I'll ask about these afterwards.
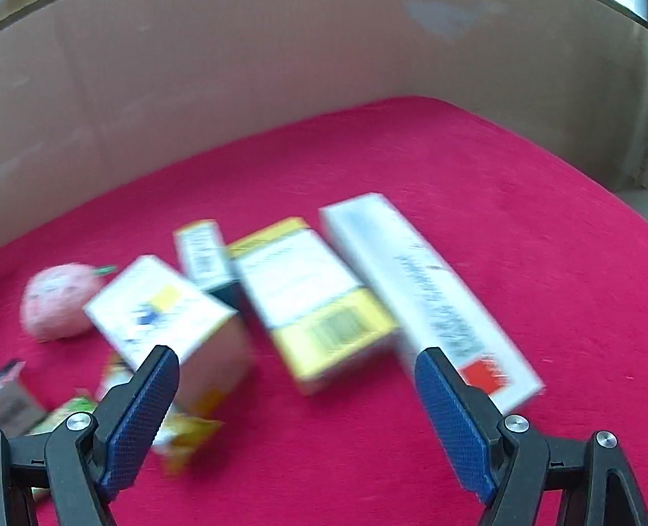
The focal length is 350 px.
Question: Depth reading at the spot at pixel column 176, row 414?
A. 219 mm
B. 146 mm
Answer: B

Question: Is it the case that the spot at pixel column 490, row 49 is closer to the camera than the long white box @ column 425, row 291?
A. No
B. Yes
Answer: A

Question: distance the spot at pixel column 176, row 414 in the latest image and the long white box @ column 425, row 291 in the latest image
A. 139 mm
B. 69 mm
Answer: A

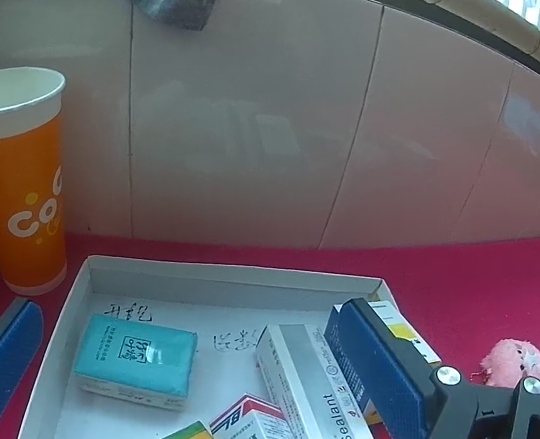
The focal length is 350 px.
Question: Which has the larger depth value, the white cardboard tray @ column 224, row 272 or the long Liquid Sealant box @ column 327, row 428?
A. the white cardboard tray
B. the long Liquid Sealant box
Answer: A

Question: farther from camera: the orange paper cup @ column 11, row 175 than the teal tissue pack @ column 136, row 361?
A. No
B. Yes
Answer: A

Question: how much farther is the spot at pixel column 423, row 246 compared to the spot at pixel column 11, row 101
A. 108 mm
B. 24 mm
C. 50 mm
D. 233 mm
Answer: D

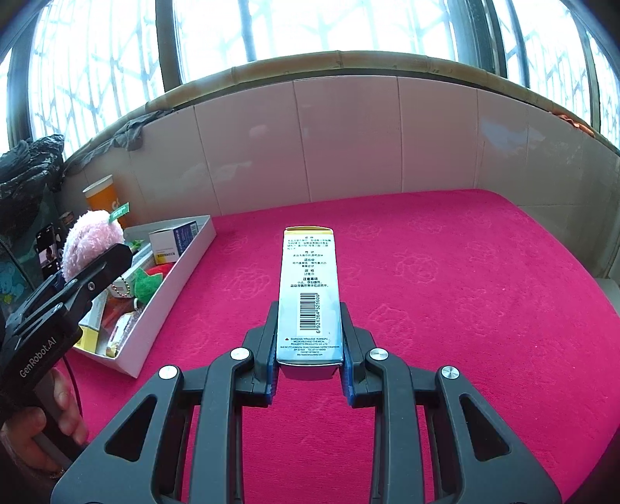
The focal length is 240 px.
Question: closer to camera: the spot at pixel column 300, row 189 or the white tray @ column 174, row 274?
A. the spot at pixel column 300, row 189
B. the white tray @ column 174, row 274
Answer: B

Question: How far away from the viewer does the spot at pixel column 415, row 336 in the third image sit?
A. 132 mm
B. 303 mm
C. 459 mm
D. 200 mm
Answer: D

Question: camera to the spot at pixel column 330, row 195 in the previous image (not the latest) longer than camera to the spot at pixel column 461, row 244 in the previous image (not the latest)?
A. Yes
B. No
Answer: B

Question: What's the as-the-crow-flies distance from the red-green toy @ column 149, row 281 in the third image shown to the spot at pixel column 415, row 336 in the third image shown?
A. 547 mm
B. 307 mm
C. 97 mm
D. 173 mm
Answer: B

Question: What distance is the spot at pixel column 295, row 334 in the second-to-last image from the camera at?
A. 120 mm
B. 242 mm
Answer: B

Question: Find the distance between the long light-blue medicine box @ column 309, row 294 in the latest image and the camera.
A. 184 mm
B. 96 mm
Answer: B

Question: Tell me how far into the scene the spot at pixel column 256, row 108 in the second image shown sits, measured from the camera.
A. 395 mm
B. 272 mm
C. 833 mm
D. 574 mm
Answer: B

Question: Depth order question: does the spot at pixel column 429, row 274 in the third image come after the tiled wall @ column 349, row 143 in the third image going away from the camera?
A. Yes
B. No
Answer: B

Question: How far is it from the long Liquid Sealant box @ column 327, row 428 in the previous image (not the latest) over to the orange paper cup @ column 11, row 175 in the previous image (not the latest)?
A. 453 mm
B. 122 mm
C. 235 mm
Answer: C

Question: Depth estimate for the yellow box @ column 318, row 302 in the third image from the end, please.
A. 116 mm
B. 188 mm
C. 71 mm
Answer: B

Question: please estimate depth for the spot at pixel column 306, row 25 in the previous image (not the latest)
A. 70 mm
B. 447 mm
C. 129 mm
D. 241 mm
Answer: D

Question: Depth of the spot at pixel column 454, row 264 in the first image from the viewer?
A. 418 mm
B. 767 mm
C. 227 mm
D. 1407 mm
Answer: C

